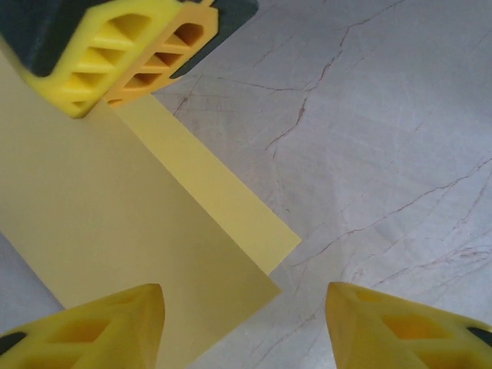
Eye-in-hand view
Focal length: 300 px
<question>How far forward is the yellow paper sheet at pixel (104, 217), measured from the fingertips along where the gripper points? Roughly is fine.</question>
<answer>approximately 22 millimetres</answer>
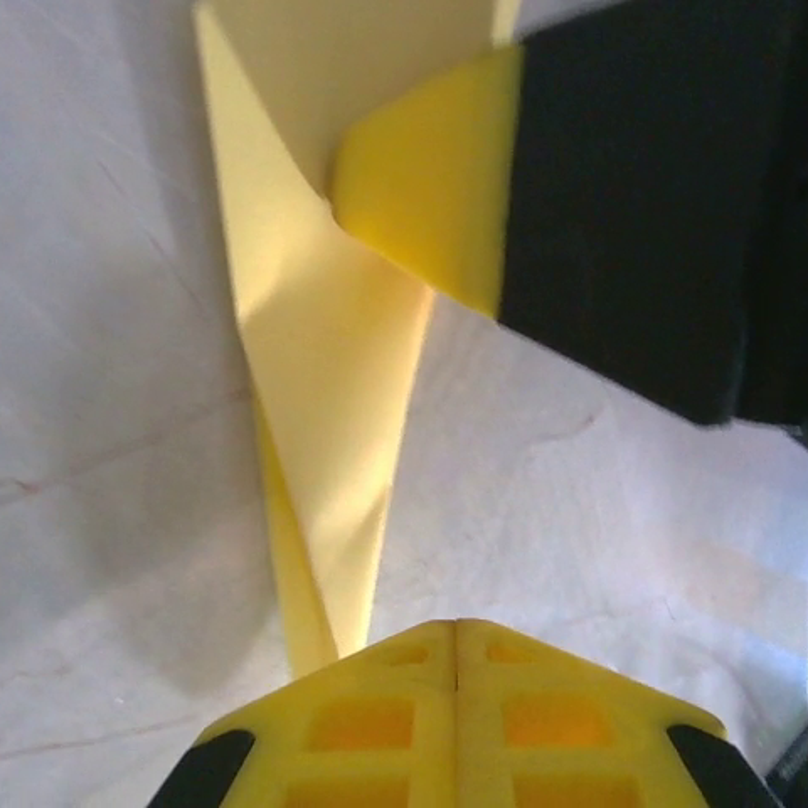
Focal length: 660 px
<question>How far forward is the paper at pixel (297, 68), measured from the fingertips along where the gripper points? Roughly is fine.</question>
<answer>approximately 47 millimetres</answer>
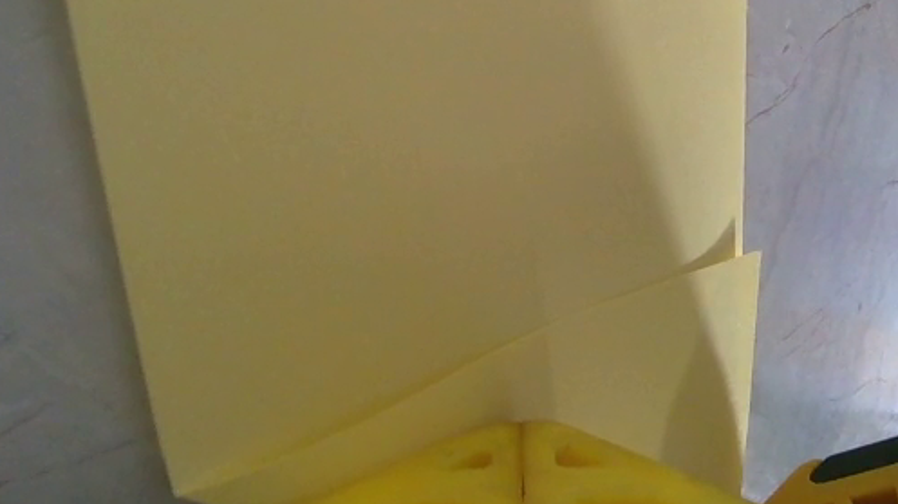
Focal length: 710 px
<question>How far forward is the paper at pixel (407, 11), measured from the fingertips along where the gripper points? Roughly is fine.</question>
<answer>approximately 11 millimetres</answer>
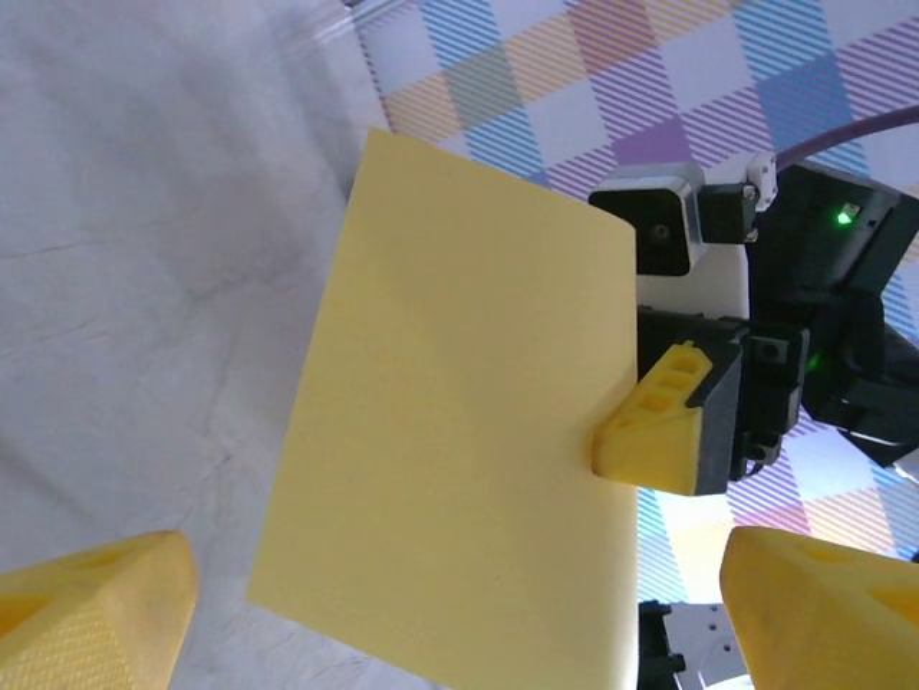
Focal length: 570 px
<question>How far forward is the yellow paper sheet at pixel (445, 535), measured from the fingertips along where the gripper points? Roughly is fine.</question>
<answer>approximately 64 millimetres</answer>
